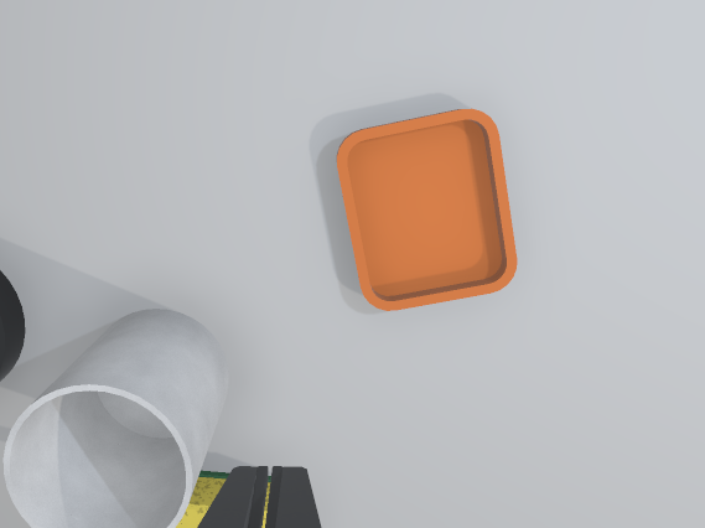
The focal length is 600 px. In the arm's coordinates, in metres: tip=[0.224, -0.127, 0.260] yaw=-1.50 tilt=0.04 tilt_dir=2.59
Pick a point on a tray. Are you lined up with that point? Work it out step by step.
Tray: at (428, 210)
Going straight down, the gripper lands at: (304, 255)
Gap right in the picture ~ 0.072 m
Gap up in the picture ~ 0.028 m
Picture right, in the arm's axes = (cos(yaw), sin(yaw)) = (cos(-1.50), sin(-1.50)) = (0.071, -0.997)
Picture up, in the arm's axes = (-sin(yaw), cos(yaw)) = (0.997, 0.071)
Move = gap right * picture right + gap up * picture up = 0.072 * (0.071, -0.997) + 0.028 * (0.997, 0.071) = (0.033, -0.070) m
New position = tip + move = (0.224, -0.127) + (0.033, -0.070) = (0.257, -0.197) m
Distance to move = sqrt(0.033**2 + (-0.070)**2) = 0.077 m
Lined up (within 0.02 m)? 0.077 >= 0.02, so no
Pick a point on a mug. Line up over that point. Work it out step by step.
Mug: at (115, 438)
Going straight down, the gripper lands at: (304, 255)
Gap right in the picture ~ -0.115 m
Gap up in the picture ~ -0.112 m
Picture right, in the arm's axes = (cos(yaw), sin(yaw)) = (cos(-1.50), sin(-1.50)) = (0.071, -0.997)
Picture up, in the arm's axes = (-sin(yaw), cos(yaw)) = (0.997, 0.071)
Move = gap right * picture right + gap up * picture up = -0.115 * (0.071, -0.997) + (-0.112) * (0.997, 0.071) = (-0.120, 0.107) m
New position = tip + move = (0.224, -0.127) + (-0.120, 0.107) = (0.104, -0.020) m
Distance to move = sqrt((-0.120)**2 + 0.107**2) = 0.161 m
Lined up before moving (within 0.02 m)? 0.161 >= 0.02, so no
